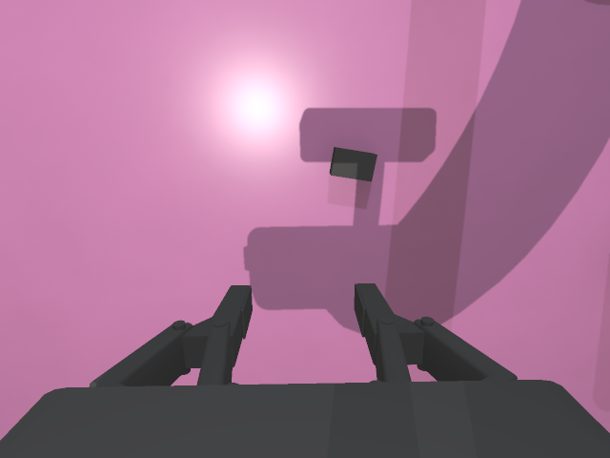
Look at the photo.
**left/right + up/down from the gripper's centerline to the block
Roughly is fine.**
The move is 2 in right and 2 in up.

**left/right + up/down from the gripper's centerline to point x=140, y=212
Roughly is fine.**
The move is 5 in left and 0 in up.

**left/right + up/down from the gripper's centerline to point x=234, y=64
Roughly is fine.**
The move is 2 in left and 5 in up.

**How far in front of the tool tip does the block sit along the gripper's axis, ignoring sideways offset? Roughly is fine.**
The block: 5 in.

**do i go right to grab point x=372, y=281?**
Yes.

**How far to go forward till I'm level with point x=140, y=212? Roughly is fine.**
I'd say 6 in.

